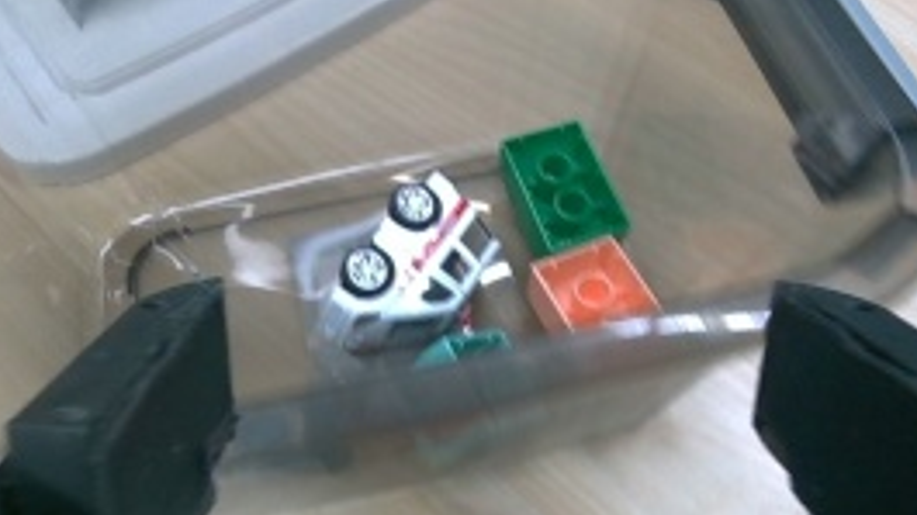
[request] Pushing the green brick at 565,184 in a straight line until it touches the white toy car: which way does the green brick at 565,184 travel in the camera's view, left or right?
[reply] left
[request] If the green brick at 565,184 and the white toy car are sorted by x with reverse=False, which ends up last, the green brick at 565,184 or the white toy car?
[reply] the green brick
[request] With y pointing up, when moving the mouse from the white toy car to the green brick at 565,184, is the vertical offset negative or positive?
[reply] positive
